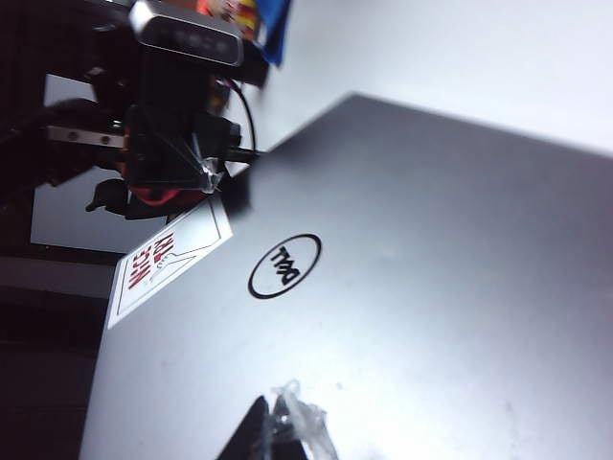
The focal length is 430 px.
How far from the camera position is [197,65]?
0.33 meters

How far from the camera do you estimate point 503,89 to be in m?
0.22

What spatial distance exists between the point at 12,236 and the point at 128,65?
74.55 inches

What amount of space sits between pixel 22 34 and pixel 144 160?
7.550ft

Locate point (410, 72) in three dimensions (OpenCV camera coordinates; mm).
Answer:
(69, -109, 306)

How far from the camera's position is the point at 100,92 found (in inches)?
14.87

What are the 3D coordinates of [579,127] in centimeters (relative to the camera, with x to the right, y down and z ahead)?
(10.7, -4.0, 17.5)

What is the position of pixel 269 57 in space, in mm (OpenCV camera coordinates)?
(-64, -258, 657)

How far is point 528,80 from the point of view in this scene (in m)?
0.21

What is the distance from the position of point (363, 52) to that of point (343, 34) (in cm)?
6.6

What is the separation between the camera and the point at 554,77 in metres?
0.19

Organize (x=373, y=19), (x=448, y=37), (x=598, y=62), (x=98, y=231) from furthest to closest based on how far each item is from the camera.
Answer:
(x=98, y=231)
(x=373, y=19)
(x=448, y=37)
(x=598, y=62)

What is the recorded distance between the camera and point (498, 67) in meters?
0.23

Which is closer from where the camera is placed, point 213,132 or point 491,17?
point 491,17

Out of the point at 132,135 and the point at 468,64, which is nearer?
the point at 468,64

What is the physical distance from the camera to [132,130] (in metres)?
0.31

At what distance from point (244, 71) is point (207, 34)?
1.080ft

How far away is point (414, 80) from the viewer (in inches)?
11.77

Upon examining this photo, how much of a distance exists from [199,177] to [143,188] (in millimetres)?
53

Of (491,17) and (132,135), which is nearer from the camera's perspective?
(491,17)

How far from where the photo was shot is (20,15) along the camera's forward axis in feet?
6.64

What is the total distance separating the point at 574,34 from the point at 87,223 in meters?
1.99

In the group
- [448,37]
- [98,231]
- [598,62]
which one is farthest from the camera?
[98,231]
